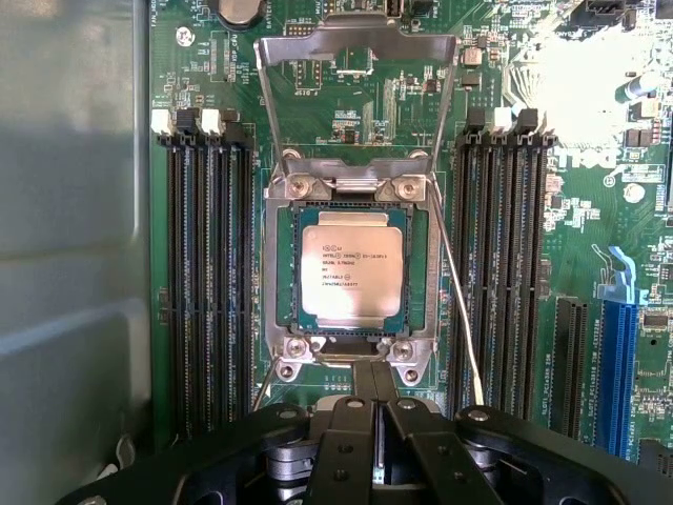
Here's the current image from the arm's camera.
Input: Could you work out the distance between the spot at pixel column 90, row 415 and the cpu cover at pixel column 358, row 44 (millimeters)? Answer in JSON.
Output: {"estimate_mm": 161}
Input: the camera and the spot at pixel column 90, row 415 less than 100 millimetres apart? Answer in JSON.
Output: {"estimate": false}
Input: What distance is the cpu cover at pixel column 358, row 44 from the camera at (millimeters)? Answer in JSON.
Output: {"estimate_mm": 120}
